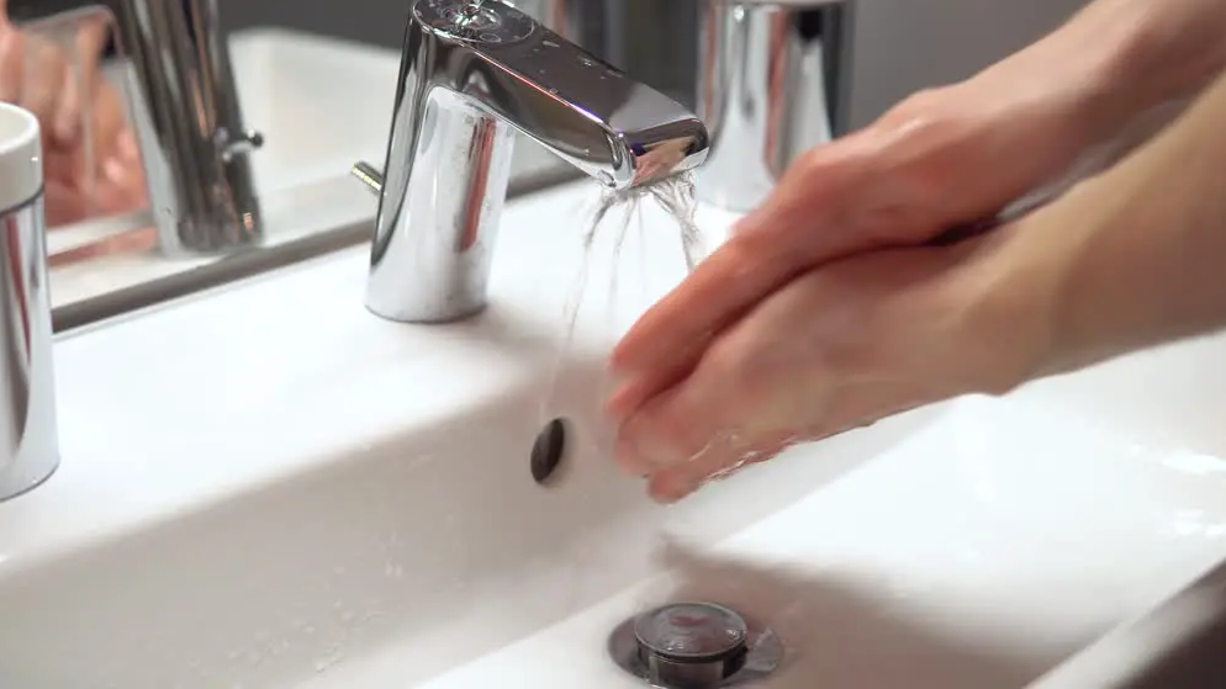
Next: overall length of the drain cover at x=695, y=647. I need it in centimetres.
Answer: About 5.9 centimetres.
From this vantage point, how far off is the drain cover at x=695, y=647 (centimetres)?
Answer: About 84.6 centimetres.
